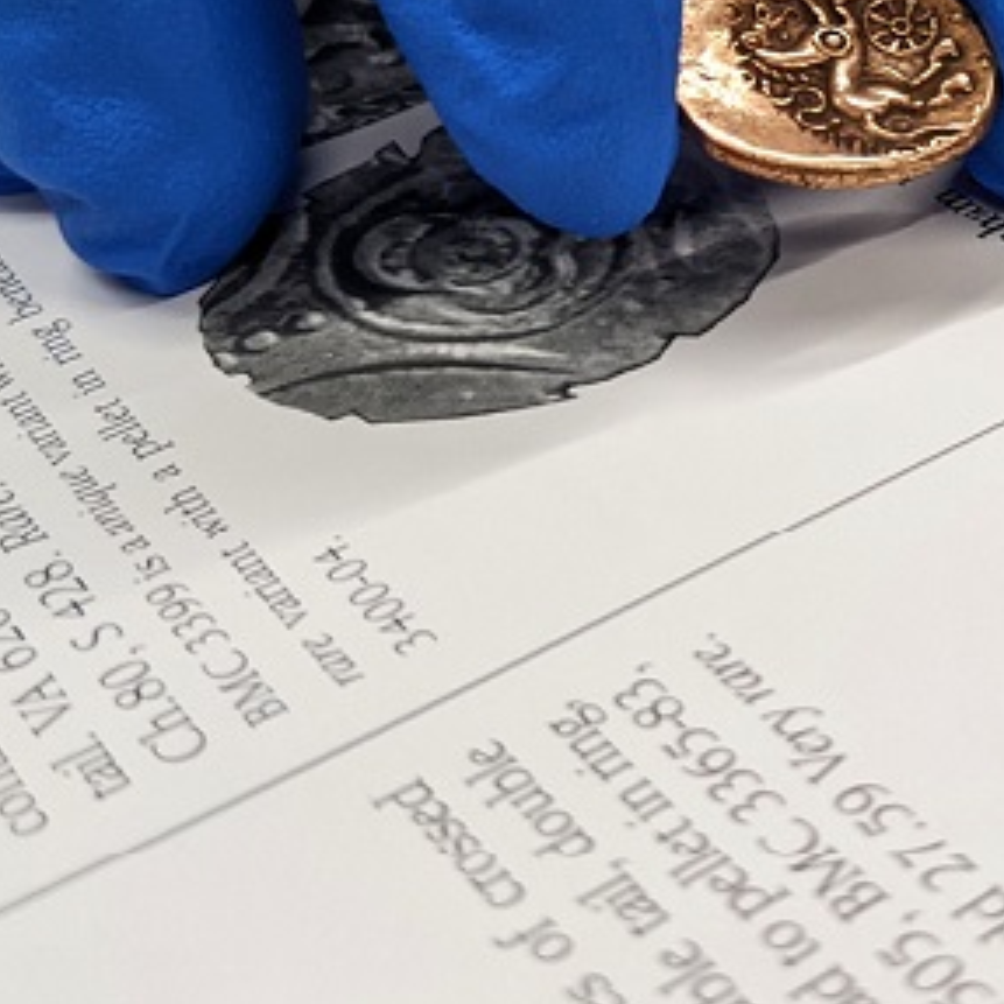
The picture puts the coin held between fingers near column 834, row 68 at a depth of 19.7 cm.
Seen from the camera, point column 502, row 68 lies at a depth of 19.1 cm.
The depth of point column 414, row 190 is 20.4 cm.
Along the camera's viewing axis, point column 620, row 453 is 18.5 cm out.
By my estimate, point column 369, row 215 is 20.2 cm from the camera.
